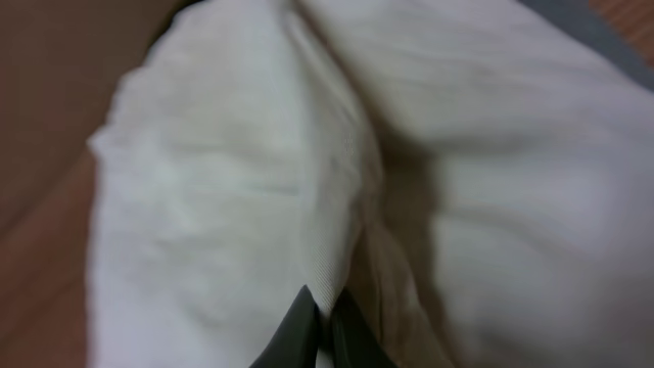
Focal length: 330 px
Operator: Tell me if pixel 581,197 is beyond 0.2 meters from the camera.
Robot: no
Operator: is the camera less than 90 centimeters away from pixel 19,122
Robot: yes
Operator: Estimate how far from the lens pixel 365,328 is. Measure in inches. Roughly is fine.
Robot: 3 inches
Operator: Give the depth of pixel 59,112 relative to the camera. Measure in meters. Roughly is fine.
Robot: 0.38 meters
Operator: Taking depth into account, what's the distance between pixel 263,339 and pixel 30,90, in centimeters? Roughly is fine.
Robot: 41 centimeters
